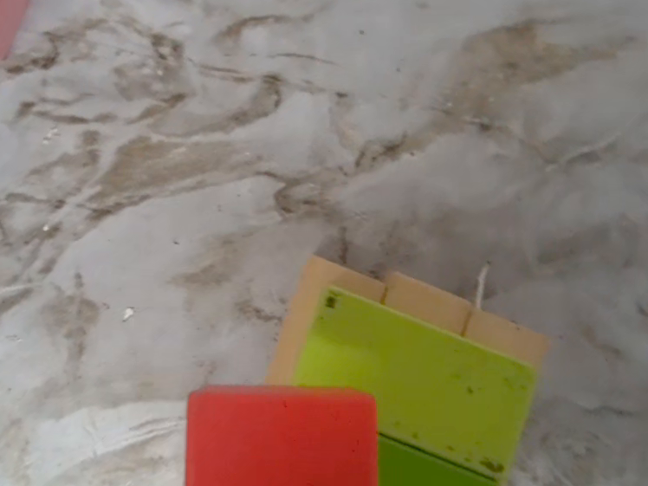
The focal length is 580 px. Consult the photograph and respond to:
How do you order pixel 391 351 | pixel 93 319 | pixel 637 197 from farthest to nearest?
1. pixel 637 197
2. pixel 93 319
3. pixel 391 351

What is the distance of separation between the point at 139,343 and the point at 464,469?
101 mm

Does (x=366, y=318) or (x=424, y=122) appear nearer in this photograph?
(x=366, y=318)

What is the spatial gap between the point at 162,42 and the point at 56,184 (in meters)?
0.055

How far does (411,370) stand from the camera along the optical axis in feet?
0.506

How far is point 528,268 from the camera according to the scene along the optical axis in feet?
0.627

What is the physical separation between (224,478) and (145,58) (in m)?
0.144

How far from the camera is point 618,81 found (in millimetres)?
202

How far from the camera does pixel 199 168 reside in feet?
0.610

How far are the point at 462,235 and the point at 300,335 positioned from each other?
0.063 m

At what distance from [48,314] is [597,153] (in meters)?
0.181

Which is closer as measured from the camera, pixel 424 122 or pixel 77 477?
pixel 77 477

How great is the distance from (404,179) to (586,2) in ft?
0.271

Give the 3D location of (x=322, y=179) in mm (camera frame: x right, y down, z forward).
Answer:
(-1, -18, 189)

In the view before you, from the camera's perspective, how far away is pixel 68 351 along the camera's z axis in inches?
6.89

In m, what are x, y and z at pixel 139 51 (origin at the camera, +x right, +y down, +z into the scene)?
(-0.060, -0.057, 0.189)

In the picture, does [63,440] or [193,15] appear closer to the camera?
[63,440]

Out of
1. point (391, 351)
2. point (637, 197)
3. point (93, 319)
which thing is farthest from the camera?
point (637, 197)

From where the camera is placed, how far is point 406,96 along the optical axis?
7.68 inches

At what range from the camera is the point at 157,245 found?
182 mm

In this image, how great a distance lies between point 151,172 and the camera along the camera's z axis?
7.26 inches

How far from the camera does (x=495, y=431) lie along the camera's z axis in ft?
0.506

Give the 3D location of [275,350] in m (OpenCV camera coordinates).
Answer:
(-0.015, 0.030, 0.173)
